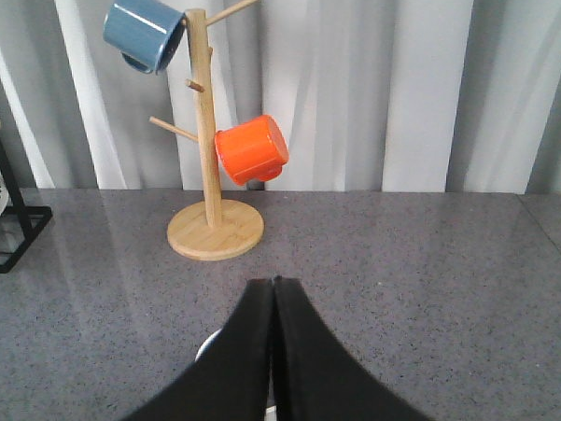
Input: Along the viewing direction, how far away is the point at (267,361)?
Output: About 8.5 centimetres
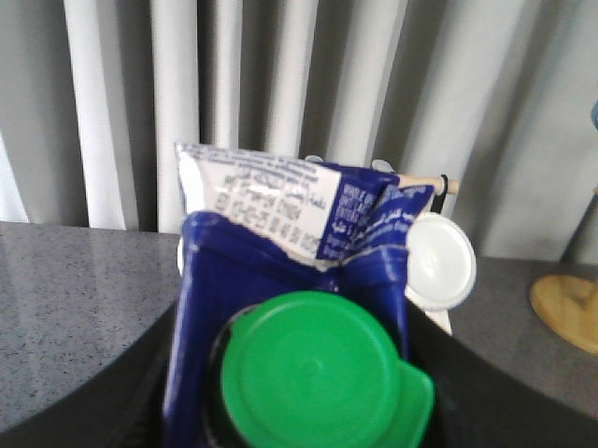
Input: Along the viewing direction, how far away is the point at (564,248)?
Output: About 63.9 centimetres
